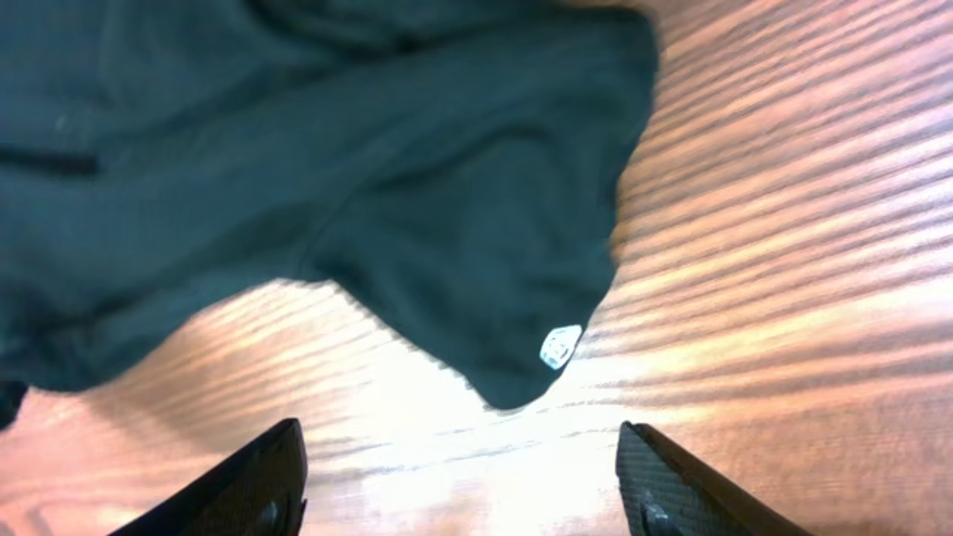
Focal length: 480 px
Operator question: how far should I jog the arm left/right and up/down to center on the garment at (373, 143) in millimetres?
Answer:
Just 43 millimetres to the left and 34 millimetres up.
Where along the depth axis is the garment, counting from the camera in millimetres?
Answer:
Its depth is about 204 millimetres.
